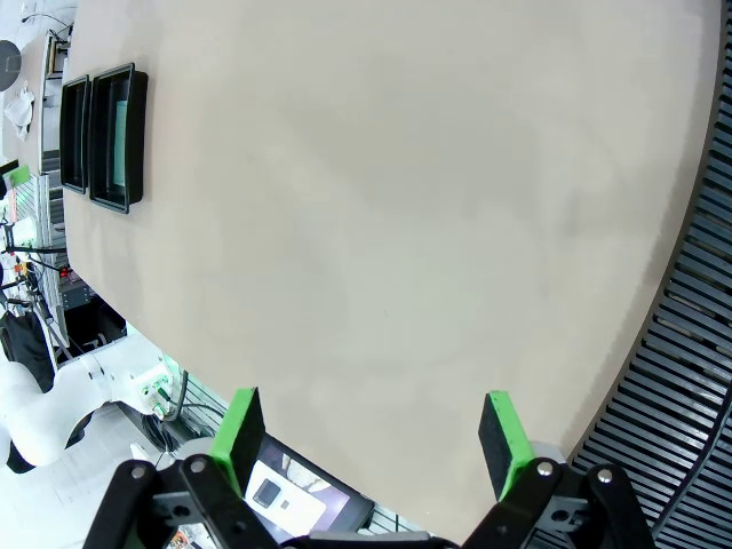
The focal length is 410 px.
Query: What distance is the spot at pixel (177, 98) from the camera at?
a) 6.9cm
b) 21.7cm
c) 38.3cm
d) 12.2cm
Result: c) 38.3cm
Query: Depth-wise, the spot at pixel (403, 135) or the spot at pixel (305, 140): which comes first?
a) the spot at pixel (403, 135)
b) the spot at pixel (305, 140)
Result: a) the spot at pixel (403, 135)
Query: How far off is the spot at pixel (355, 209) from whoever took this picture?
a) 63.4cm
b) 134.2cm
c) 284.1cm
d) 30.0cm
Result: d) 30.0cm
